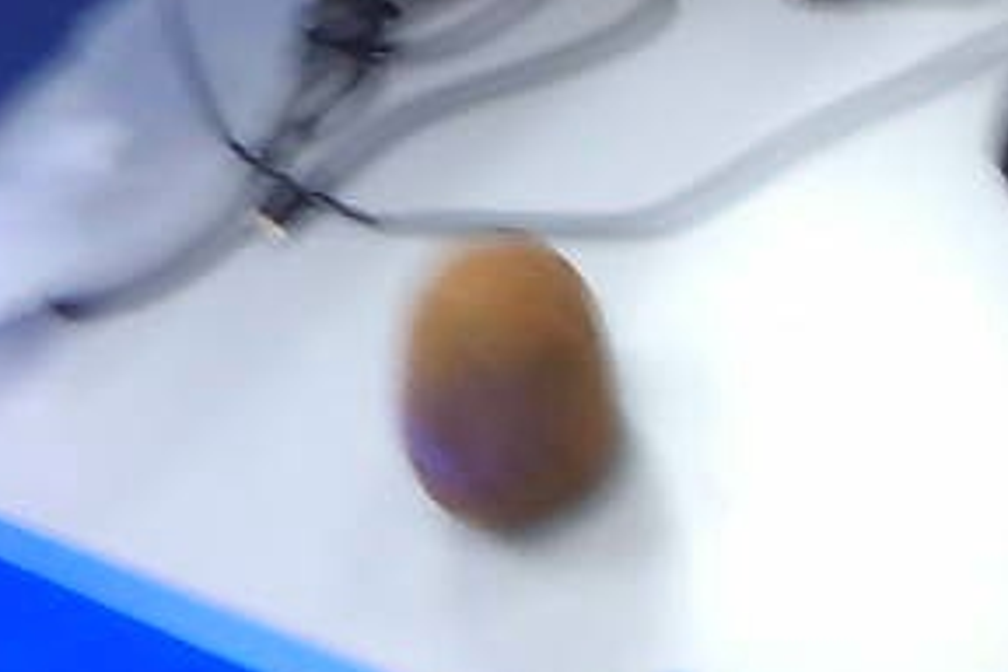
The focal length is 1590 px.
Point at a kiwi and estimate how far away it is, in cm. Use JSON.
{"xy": [509, 379], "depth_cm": 34.8}
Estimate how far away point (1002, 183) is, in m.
0.43
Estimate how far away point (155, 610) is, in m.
0.40
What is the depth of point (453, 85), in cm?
58.5
